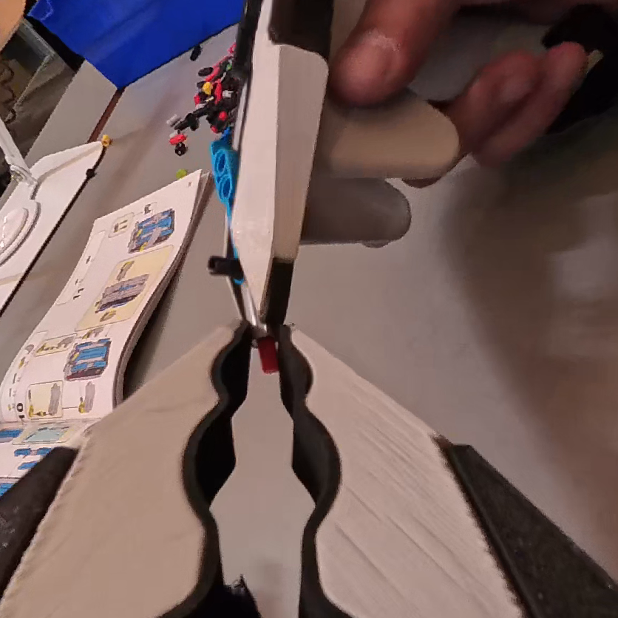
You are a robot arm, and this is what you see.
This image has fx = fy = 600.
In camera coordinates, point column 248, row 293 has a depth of 15.1 cm.
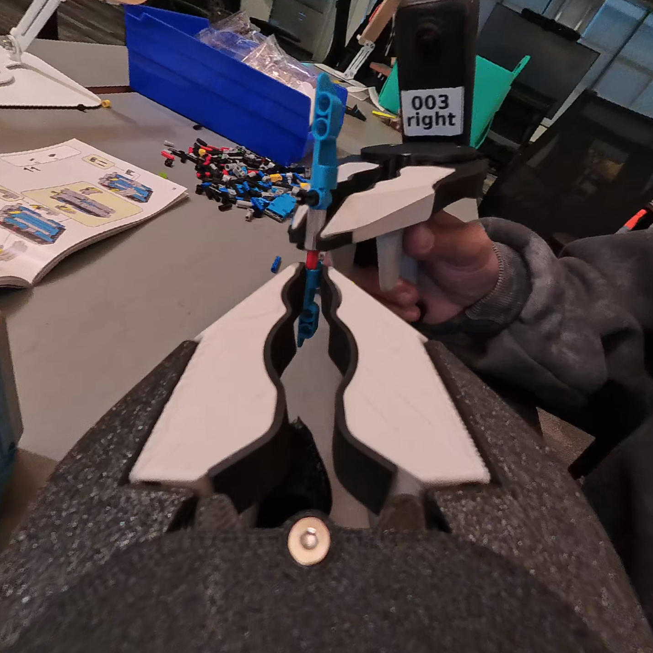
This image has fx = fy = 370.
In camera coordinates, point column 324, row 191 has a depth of 13.5 cm.
